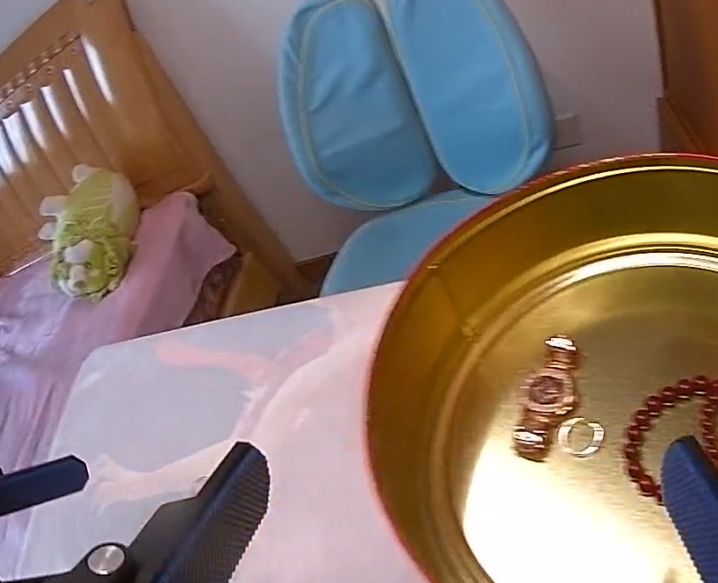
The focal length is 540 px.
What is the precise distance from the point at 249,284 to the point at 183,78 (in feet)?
1.763

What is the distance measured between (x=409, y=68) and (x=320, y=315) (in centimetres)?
54.0

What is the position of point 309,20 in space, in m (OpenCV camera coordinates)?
(-0.095, -0.427, 0.780)

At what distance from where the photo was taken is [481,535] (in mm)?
251

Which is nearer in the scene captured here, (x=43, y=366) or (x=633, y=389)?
(x=633, y=389)

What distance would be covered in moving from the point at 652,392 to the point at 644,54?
1.031 meters

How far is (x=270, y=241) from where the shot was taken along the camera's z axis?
1.472m

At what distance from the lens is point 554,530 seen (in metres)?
0.234

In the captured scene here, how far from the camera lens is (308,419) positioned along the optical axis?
357 mm

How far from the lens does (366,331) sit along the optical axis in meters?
0.386

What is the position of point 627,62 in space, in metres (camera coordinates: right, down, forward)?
(0.569, -0.515, 0.999)

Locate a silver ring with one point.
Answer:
[583,435]

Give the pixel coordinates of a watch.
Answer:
(549, 394)

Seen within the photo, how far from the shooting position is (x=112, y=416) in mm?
458

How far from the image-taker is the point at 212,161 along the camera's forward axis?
1287mm

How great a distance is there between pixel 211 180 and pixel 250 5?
0.422m

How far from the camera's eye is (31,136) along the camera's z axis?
1233mm

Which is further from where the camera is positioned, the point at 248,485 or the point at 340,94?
the point at 340,94

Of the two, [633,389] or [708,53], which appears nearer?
[633,389]
